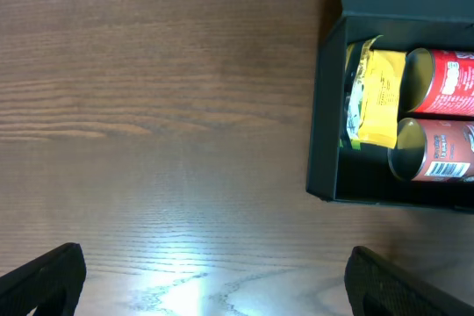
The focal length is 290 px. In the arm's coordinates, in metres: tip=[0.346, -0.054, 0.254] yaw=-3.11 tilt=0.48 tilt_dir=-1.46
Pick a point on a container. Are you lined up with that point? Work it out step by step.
Container: at (448, 75)
Where the gripper would land: (220, 190)
Error right in the image ~ 0.222 m
Error up in the image ~ 0.123 m
Image right, in the arm's axes = (cos(yaw), sin(yaw)) = (cos(-3.11), sin(-3.11)) = (-1.000, -0.032)
Image up, in the arm's axes = (-sin(yaw), cos(yaw)) = (0.032, -1.000)
Move = error right * image right + error up * image up = 0.222 * (-1.000, -0.032) + 0.123 * (0.032, -1.000) = (-0.218, -0.130) m
Goal = tip + move = (0.346, -0.054) + (-0.218, -0.130) = (0.128, -0.184) m
Distance to move = sqrt((-0.218)**2 + (-0.130)**2) = 0.254 m
Lined up (within 0.02 m)? 0.254 >= 0.02, so no
